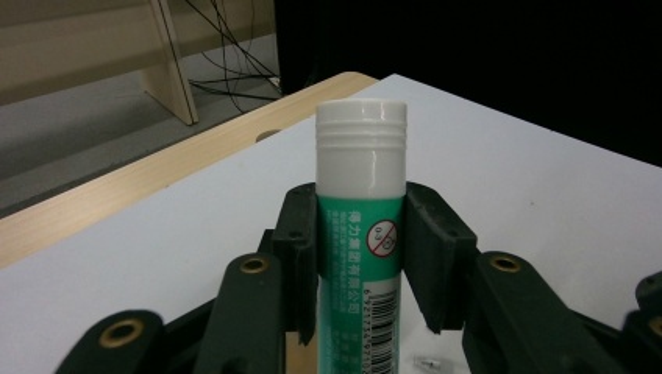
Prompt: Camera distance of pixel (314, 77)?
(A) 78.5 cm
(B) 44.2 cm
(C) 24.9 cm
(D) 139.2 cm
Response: (D) 139.2 cm

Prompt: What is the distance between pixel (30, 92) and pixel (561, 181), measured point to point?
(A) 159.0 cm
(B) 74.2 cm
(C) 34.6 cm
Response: (A) 159.0 cm

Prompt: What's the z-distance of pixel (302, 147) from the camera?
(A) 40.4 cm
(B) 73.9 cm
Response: (A) 40.4 cm

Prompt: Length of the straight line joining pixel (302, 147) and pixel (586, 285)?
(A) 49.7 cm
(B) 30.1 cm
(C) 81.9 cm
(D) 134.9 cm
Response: (B) 30.1 cm

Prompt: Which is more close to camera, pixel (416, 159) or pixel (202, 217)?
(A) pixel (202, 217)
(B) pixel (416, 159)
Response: (A) pixel (202, 217)

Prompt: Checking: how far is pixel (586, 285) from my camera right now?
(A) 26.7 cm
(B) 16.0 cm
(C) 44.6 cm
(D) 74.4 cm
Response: (A) 26.7 cm

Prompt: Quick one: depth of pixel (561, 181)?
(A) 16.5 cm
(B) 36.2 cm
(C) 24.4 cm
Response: (B) 36.2 cm

